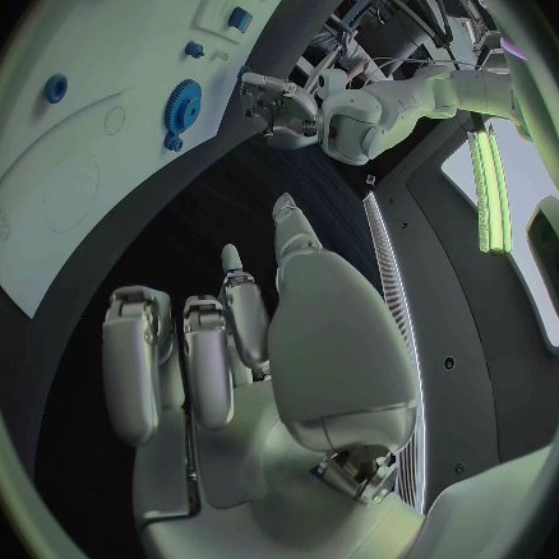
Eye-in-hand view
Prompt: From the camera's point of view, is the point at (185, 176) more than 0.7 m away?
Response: No

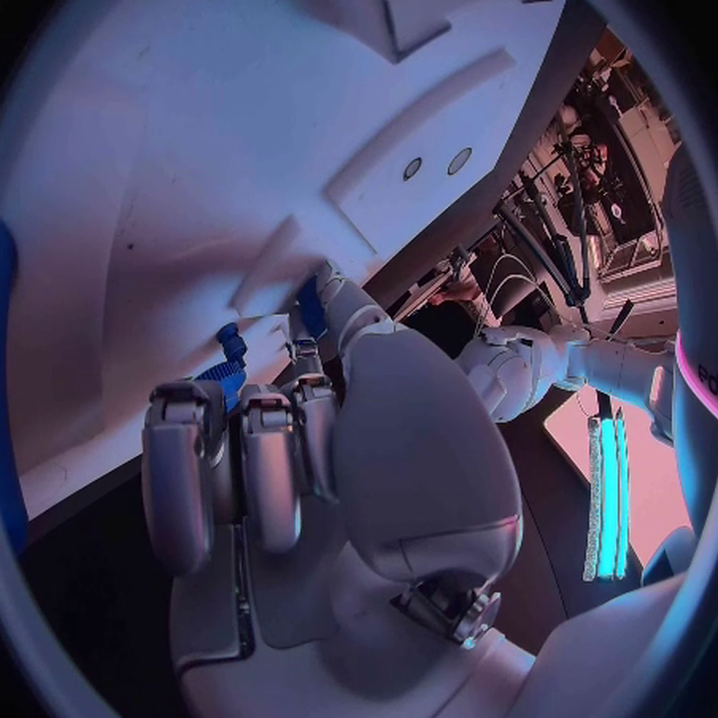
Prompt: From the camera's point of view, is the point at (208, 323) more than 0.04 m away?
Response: Yes

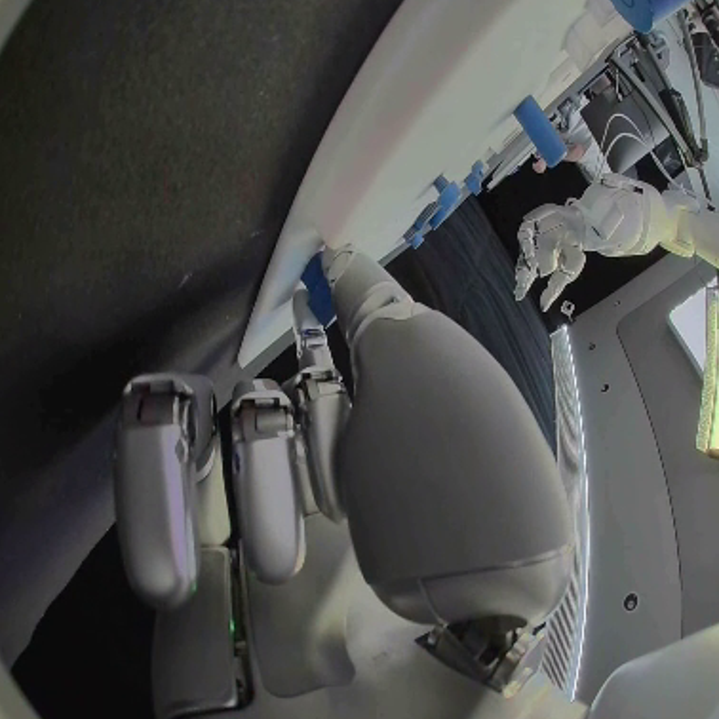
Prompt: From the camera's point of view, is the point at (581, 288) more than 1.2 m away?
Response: Yes

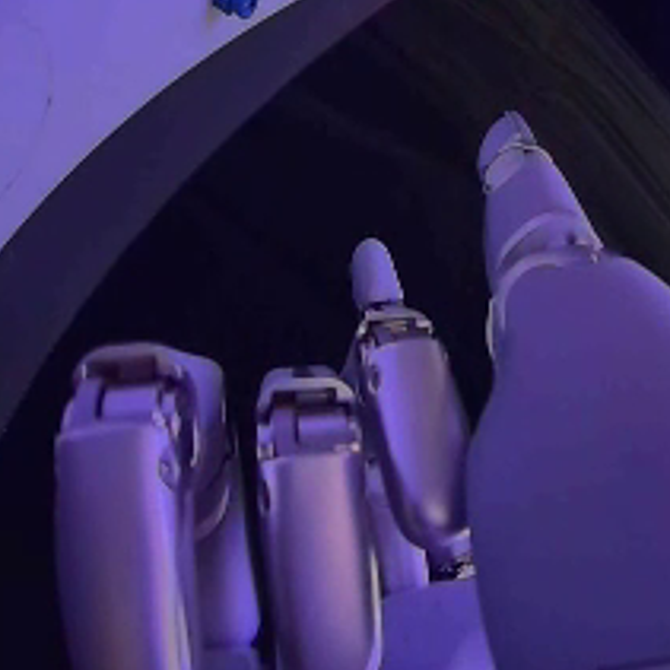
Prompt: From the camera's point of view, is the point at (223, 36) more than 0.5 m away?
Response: No

